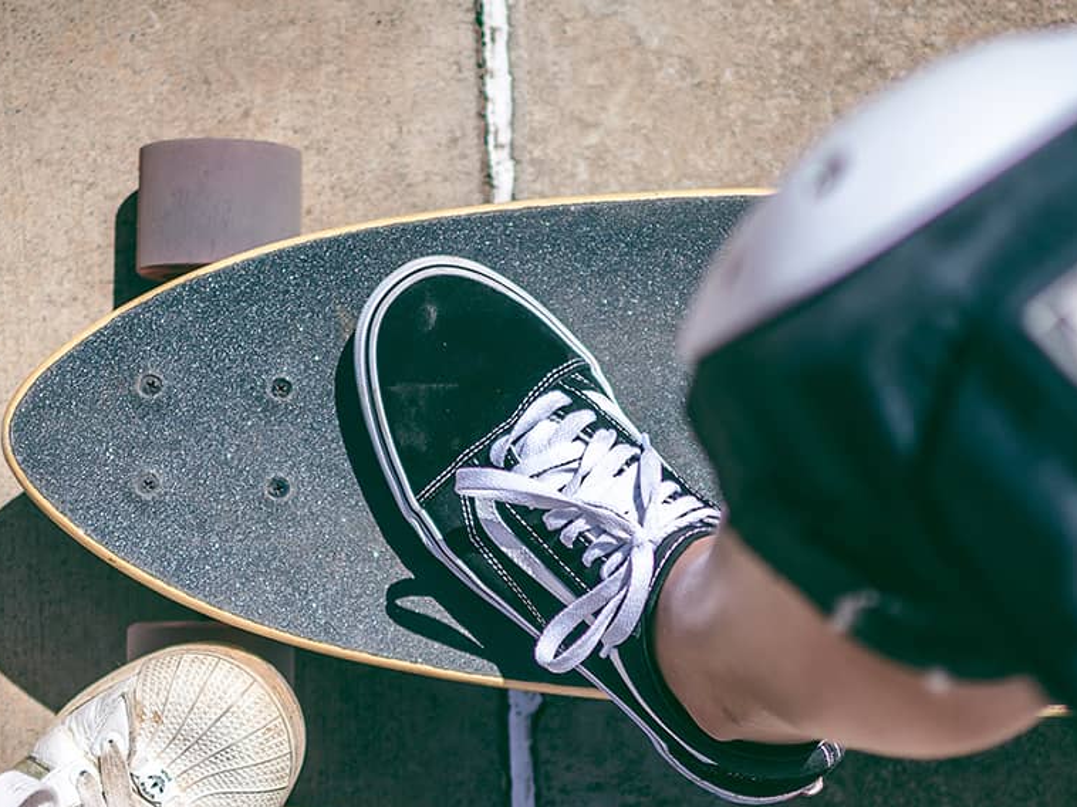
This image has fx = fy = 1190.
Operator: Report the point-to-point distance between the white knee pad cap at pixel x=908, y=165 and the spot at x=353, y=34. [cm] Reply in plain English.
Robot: Best guess: 39.4 centimeters.
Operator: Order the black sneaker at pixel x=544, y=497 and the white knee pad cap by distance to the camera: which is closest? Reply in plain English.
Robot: The white knee pad cap is closest.
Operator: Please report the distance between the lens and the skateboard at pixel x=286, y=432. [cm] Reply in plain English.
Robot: Around 53.7 centimeters.
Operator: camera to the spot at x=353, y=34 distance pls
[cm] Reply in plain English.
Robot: 58.6 centimeters or so.
